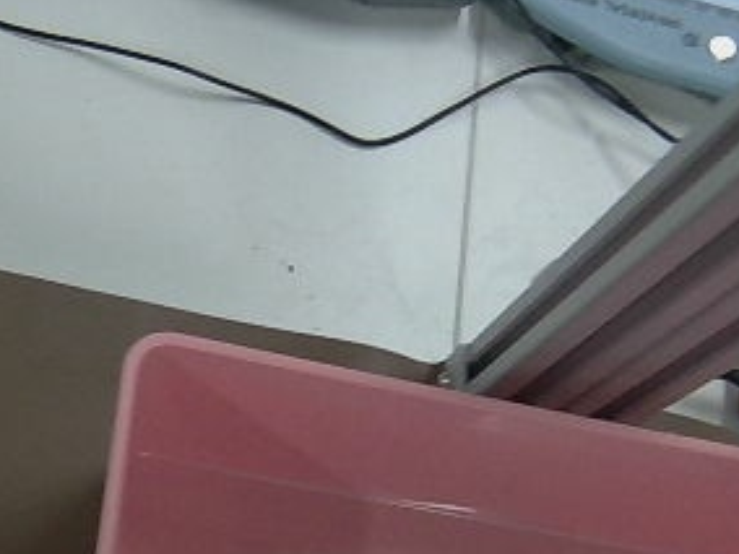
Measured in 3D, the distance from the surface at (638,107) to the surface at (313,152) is 19.5 cm.
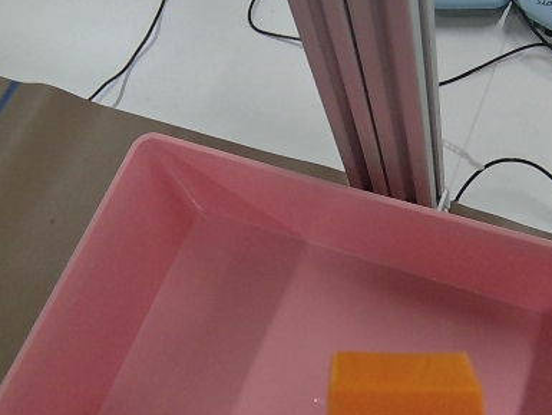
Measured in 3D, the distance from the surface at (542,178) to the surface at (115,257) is 38.2 cm.
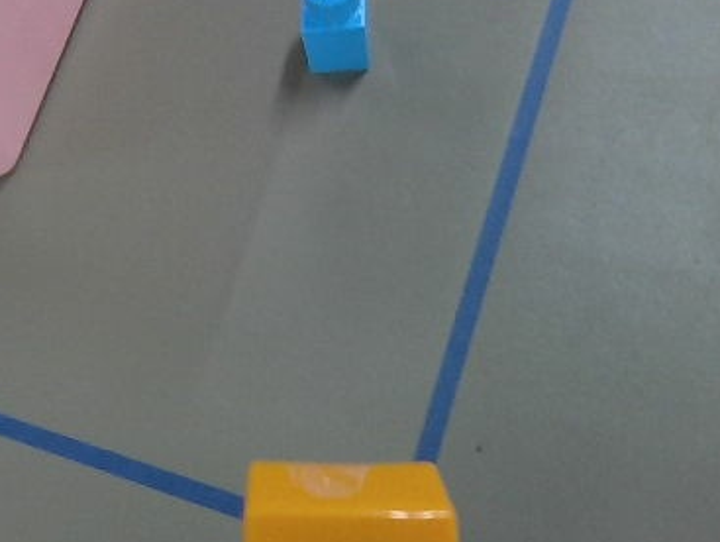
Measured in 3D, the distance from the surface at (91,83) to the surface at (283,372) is 19.5 cm.
